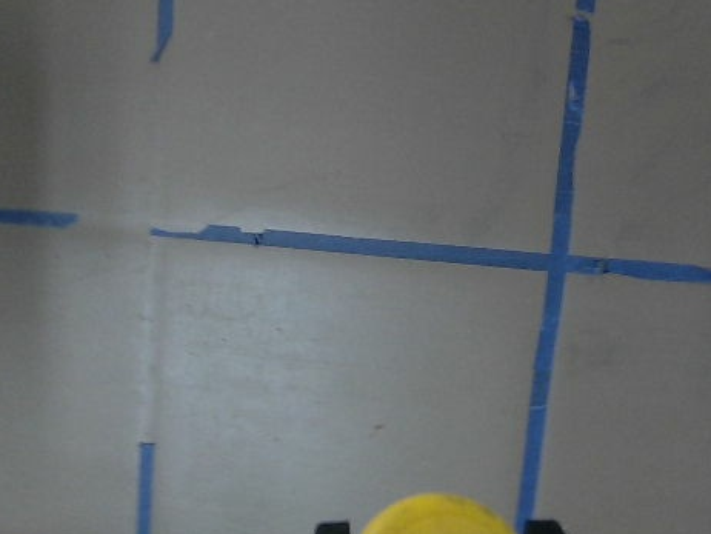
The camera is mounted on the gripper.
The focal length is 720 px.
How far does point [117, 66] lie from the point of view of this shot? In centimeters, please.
45.6cm
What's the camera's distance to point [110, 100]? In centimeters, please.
46.0cm
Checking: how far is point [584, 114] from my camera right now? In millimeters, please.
393mm
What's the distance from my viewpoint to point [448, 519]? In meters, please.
0.137m
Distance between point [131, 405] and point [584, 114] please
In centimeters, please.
33.5cm
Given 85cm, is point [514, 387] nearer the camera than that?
yep
